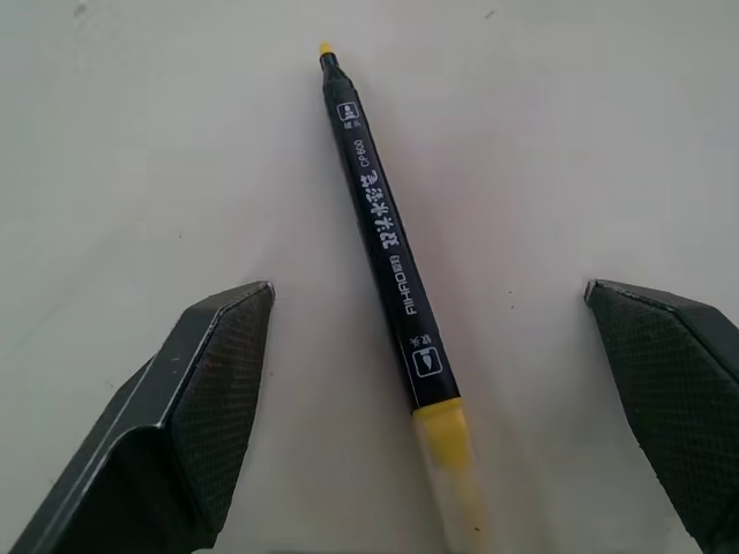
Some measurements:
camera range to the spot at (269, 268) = 11.1 centimetres.
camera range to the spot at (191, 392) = 6.3 centimetres.
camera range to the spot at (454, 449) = 8.7 centimetres.
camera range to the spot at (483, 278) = 11.0 centimetres.
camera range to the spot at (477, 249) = 11.2 centimetres.
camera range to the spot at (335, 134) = 11.4 centimetres.
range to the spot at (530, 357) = 10.3 centimetres.
